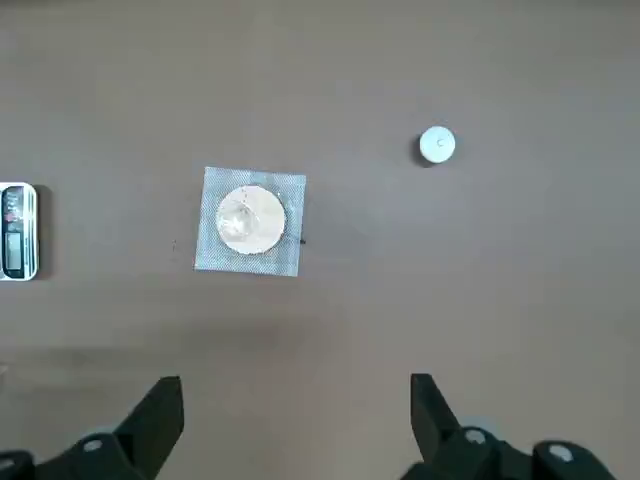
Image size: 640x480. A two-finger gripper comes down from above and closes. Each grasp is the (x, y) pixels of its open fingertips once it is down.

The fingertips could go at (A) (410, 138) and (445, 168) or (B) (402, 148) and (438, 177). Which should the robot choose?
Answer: A

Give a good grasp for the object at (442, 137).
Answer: [[418, 129], [446, 166]]

